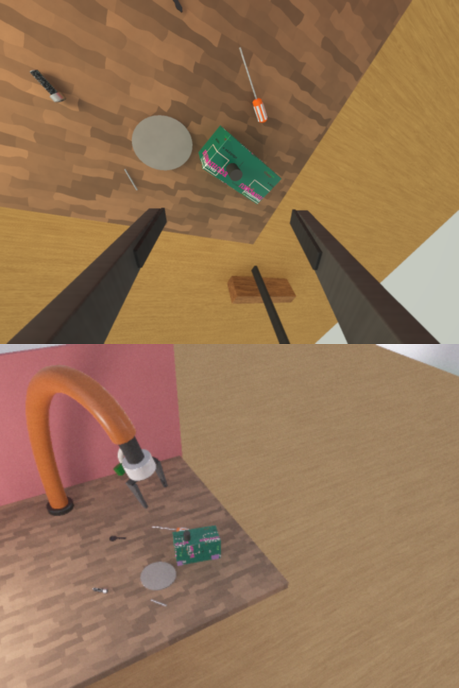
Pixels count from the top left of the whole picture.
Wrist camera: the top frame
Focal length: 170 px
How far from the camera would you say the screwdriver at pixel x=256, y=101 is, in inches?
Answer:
~12.0 in
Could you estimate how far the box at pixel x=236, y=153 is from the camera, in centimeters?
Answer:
~26.8 cm
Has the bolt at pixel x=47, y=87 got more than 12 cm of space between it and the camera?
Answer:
yep
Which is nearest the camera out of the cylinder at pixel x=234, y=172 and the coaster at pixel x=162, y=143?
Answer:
the cylinder
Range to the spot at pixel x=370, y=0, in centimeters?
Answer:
~29.3 cm
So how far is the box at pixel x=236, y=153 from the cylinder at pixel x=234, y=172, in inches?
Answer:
~1.3 in
